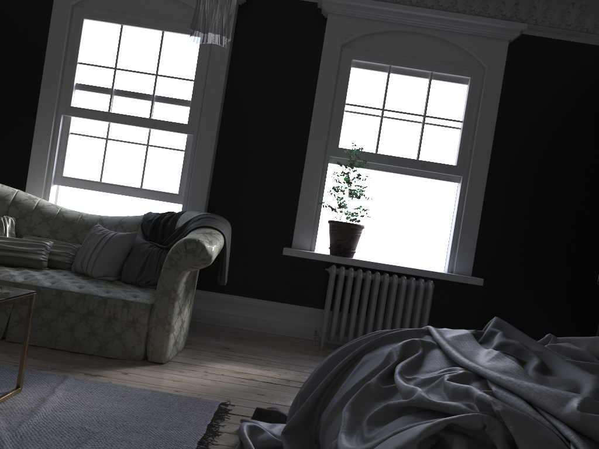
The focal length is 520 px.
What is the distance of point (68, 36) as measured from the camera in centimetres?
531

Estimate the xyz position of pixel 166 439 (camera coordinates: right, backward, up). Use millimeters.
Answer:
(-651, -2535, -1003)

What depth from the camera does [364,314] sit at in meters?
5.02

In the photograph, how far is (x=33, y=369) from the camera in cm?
324

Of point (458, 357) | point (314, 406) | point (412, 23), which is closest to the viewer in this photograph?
point (458, 357)

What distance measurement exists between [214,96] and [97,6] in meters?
1.53

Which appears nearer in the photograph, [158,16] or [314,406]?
[314,406]

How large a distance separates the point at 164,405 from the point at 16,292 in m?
1.01

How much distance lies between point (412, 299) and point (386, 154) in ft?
4.90

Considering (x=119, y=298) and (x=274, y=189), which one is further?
(x=274, y=189)

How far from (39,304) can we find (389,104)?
3.69 m

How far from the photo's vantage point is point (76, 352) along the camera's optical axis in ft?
12.2

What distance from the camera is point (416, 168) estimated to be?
5.27 meters

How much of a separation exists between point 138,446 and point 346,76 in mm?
4046

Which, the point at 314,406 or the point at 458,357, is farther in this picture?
the point at 314,406

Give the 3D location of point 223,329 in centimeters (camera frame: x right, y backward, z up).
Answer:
(-76, -523, -95)

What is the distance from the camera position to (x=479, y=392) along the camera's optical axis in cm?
153

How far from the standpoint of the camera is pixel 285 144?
17.7ft

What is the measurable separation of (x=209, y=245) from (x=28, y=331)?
4.37ft

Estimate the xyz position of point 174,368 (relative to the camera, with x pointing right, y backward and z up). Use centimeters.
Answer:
(-90, -371, -95)

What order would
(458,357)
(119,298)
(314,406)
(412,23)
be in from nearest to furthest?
1. (458,357)
2. (314,406)
3. (119,298)
4. (412,23)

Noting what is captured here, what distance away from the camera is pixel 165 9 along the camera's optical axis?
5297 millimetres

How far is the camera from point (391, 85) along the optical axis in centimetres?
529
